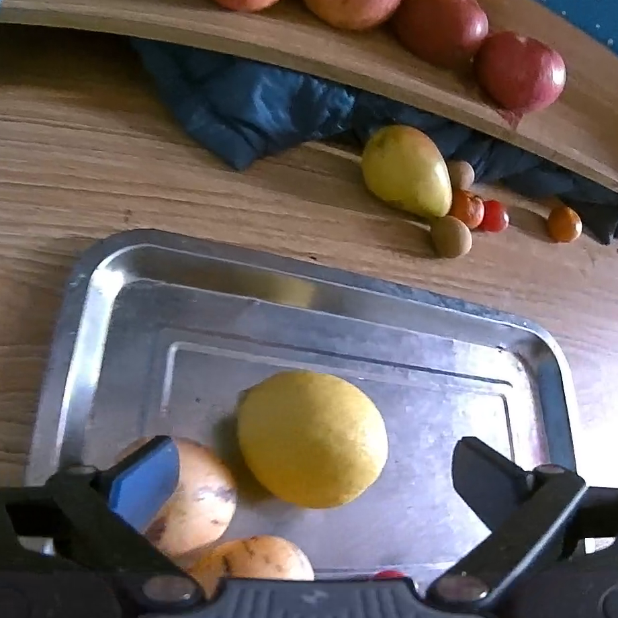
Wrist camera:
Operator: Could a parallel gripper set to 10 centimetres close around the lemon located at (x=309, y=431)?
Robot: yep
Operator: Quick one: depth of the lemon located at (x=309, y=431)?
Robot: Along the camera's viewing axis, the lemon located at (x=309, y=431) is 18.3 centimetres out.
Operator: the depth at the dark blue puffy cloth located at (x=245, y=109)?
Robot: Relative to the camera, the dark blue puffy cloth located at (x=245, y=109) sits at a depth of 28.3 centimetres.
